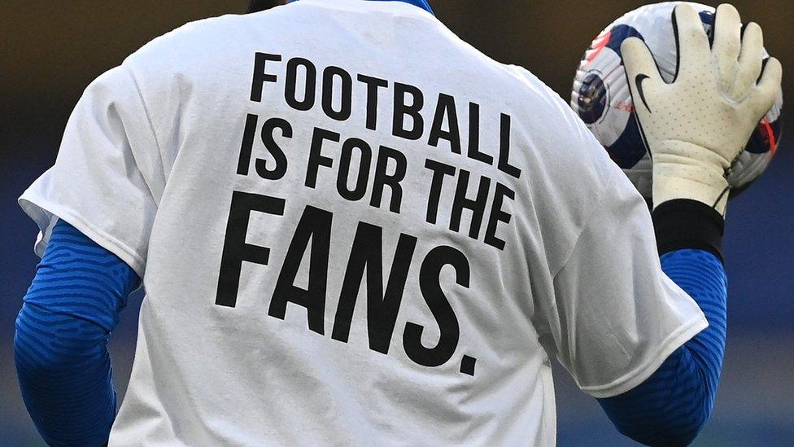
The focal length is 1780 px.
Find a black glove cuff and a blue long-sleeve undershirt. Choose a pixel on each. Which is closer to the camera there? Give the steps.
Black glove cuff: pixel (688, 227), depth ≈ 189.0 cm
Blue long-sleeve undershirt: pixel (107, 280), depth ≈ 160.8 cm
Compare the depths: 160.8 < 189.0
Closer: blue long-sleeve undershirt
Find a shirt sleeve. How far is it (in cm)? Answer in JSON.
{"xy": [617, 300], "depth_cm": 172.2}
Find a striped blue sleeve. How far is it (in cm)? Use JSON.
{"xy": [685, 368], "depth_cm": 175.2}
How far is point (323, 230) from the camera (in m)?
1.619
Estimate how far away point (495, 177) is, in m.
1.665
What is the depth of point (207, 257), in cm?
161.0
